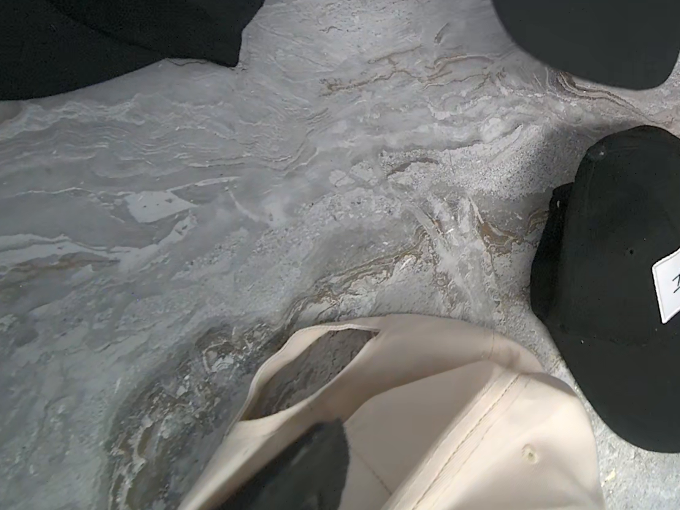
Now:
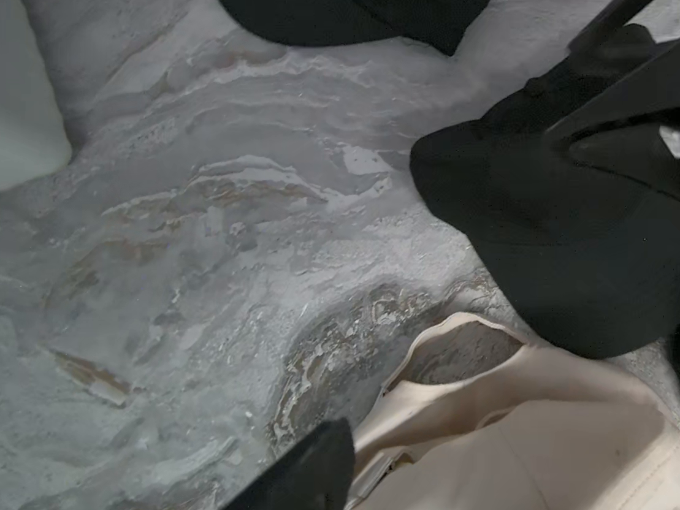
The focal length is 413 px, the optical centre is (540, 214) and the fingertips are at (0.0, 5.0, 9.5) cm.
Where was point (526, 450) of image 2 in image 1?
[369, 444]
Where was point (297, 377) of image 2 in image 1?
[126, 459]
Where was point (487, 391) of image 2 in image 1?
[341, 398]
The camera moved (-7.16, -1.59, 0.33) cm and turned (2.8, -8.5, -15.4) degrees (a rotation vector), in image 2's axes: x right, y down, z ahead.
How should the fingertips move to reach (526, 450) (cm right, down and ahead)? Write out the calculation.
Match in image 1: (369, 444)
Lens distortion: small
Corrected for the turn = (369, 444) rotated by (-2.8, 8.5, 15.4) degrees = (379, 412)
Shift in x = 379 - 526 = -147 px
Pixels from centre = 379 - 540 = -161 px
Depth = (focal length * move right - pixels from centre * move ahead) / shift = (413 * (-7.16) - (-161) * 0.33) / (-147) = (-2957.08 - (-53.13)) / (-147) = -2903.95 / (-147) = 19.8 cm
Right of the camera ≈ -0.7 cm
Down from the camera ≈ 10.7 cm
Offset = (right, down, depth) - fingertips = (-0.7, 10.7, 19.8) - (0.0, 5.0, 9.5) = (-0.7, 5.7, 10.3) cm
Between the fingers? no
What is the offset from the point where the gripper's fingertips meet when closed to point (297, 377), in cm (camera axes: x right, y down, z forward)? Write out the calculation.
Match in image 1: (126, 459)
Lens distortion: small
Corrected for the turn = (126, 459) rotated by (-2.8, 8.5, 15.4) degrees = (182, 353)
Shift in x = 182 - 297 = -115 px
Pixels from centre = 182 - 540 = -358 px
Depth = (focal length * move right - pixels from centre * move ahead) / shift = (413 * (-7.16) - (-358) * 0.33) / (-115) = (-2957.08 - (-118.14)) / (-115) = -2838.94 / (-115) = 24.7 cm
Right of the camera ≈ -14.6 cm
Down from the camera ≈ 9.2 cm
Offset = (right, down, depth) - fingertips = (-14.6, 9.2, 24.7) - (0.0, 5.0, 9.5) = (-14.6, 4.2, 15.2) cm
Between the fingers? no
